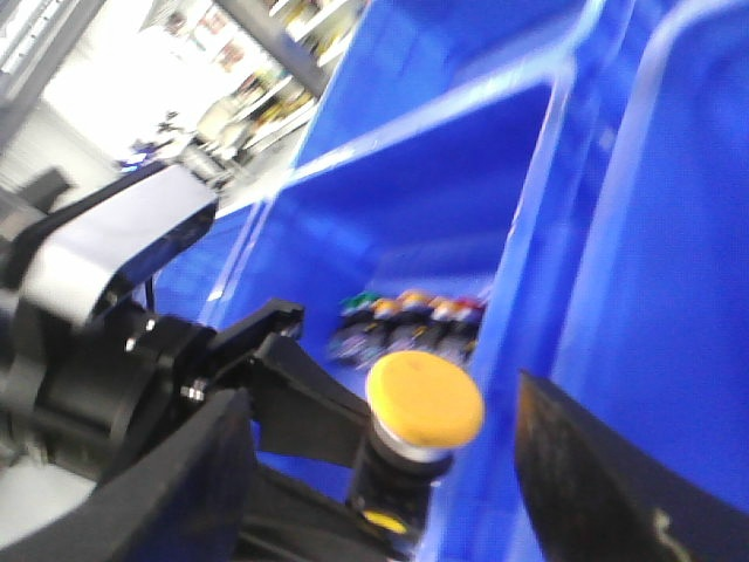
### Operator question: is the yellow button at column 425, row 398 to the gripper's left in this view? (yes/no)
no

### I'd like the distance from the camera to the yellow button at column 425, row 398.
about 0.166 m

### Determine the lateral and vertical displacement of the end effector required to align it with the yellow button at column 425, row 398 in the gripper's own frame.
0.013 m to the right, 0.022 m down

